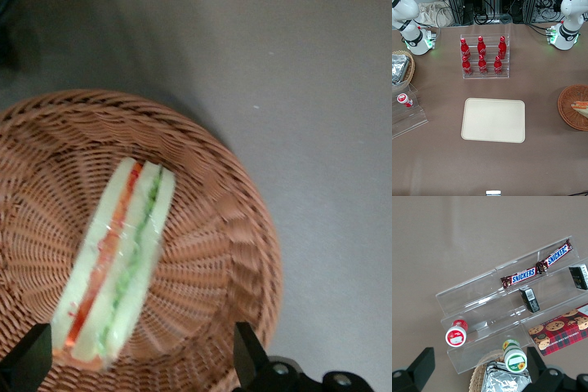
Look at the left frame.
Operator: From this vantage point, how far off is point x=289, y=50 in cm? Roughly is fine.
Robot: That's 25 cm.
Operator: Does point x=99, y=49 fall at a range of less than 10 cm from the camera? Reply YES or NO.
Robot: NO
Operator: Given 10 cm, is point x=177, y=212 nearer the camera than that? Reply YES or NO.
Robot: NO
